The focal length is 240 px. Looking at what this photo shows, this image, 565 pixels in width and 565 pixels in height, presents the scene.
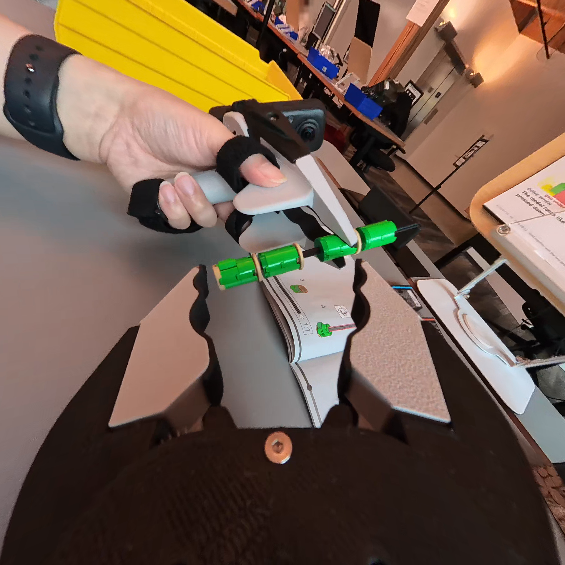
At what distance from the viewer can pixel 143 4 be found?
364mm

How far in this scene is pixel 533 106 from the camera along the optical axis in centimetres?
499.4

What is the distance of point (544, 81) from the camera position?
486.4 cm

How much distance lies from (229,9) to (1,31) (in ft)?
5.068

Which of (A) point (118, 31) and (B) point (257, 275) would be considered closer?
(B) point (257, 275)

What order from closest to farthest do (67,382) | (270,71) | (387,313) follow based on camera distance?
(387,313) → (67,382) → (270,71)

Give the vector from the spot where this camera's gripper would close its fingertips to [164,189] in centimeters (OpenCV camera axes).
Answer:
(-7.9, -5.0, 0.8)

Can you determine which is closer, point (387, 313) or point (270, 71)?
point (387, 313)

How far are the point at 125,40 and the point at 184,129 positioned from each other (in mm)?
228

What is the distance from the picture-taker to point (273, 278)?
24.4 cm

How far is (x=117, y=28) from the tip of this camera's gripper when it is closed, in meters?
0.325

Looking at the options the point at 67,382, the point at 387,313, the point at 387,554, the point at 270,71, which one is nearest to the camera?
the point at 387,554

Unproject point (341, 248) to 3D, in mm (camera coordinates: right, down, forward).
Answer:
(37, -21, 149)

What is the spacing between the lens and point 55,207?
0.177 m

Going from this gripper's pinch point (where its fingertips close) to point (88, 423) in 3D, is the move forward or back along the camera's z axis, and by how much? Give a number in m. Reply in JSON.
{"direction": "back", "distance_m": 0.095}

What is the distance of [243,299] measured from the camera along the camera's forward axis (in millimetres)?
212

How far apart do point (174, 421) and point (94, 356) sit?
107 mm

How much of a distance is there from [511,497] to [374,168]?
5.091 metres

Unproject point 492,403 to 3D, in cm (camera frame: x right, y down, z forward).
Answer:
(5.5, 3.2, 6.2)

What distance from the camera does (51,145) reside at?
0.156 m

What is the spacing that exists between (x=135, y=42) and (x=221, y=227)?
9.07 inches

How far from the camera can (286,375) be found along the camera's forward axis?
0.189 metres

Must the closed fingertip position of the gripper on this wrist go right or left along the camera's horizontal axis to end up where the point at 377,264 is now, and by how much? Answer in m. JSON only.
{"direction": "right", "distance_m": 0.157}

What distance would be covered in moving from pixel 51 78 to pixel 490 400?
0.824ft

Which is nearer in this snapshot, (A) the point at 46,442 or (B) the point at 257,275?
(A) the point at 46,442

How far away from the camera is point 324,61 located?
7.506ft

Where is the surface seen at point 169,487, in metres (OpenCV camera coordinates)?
(-0.021, 0.039, 0.045)
